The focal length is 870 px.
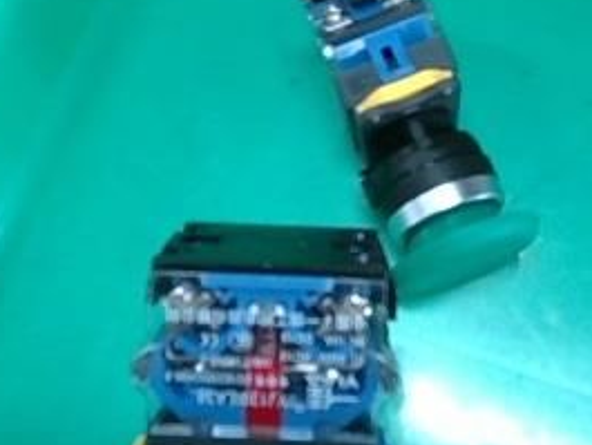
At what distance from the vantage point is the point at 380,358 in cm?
12.4

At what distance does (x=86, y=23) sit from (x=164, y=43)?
0.083 ft

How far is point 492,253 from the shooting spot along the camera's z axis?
21.9cm

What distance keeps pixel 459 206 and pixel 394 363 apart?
8.8cm

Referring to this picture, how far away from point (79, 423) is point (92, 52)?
0.108m

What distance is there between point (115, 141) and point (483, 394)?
126 mm

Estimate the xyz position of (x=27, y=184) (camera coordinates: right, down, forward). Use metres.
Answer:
(-0.078, -0.011, 0.254)

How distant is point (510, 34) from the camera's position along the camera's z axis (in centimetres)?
24.7

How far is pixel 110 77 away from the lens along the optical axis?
25.9 centimetres

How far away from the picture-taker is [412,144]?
213 millimetres

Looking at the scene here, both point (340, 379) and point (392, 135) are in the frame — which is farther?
point (392, 135)

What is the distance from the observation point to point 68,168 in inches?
9.99

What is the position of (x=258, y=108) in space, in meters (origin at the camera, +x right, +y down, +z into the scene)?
(-0.011, -0.033, 0.251)

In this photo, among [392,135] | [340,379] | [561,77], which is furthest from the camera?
[561,77]

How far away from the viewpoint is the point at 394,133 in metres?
0.215

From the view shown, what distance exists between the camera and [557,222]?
0.758ft

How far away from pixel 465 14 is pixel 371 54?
5.4 centimetres

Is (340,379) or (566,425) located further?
(566,425)

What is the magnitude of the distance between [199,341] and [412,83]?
0.106 meters

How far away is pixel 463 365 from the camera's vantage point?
0.737ft

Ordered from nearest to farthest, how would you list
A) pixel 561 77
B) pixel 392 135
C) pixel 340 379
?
pixel 340 379 < pixel 392 135 < pixel 561 77

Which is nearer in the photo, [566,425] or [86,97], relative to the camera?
[566,425]

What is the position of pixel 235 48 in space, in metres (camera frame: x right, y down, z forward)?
(-0.018, -0.052, 0.257)
